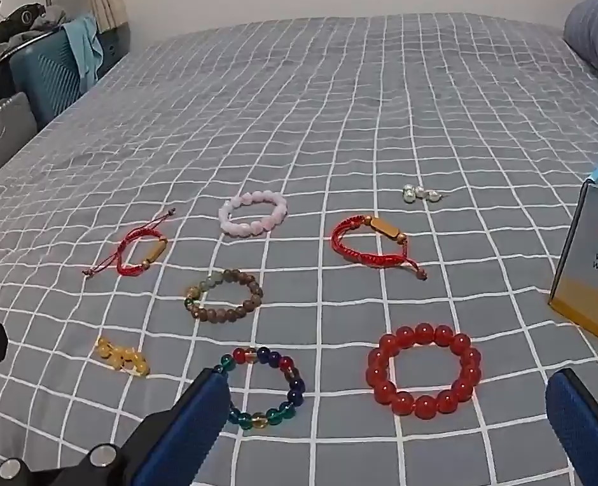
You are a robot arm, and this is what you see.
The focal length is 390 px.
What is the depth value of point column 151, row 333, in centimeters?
Approx. 29.7 cm
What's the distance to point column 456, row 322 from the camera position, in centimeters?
Approx. 25.8 cm
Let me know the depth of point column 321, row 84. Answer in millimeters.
Approx. 746 mm
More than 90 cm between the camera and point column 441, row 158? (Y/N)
N
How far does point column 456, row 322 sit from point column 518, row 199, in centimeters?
Approx. 18.0 cm
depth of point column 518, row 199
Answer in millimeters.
Approx. 354 mm
